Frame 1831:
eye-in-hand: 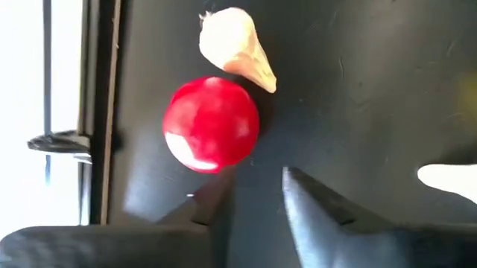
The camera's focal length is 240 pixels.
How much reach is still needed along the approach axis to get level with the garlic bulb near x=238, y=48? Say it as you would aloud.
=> Seven centimetres.
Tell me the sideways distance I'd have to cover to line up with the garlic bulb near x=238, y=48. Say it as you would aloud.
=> Left one centimetre.
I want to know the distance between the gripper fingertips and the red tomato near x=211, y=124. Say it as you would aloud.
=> Five centimetres.
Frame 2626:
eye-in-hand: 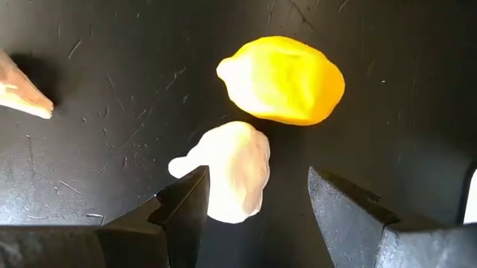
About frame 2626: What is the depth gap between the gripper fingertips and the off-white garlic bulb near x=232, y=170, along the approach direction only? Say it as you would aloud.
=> One centimetre.
